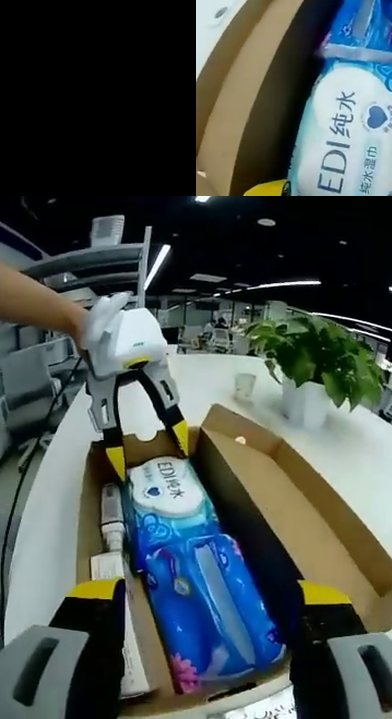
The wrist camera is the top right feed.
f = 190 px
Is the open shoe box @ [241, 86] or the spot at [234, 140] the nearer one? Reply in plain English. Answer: That would be the spot at [234, 140].
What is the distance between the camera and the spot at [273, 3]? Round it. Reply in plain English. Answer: About 11 inches.
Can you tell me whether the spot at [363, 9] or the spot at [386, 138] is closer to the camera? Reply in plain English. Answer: Should be the spot at [386, 138].
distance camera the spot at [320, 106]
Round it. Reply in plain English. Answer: About 6 inches from the camera.
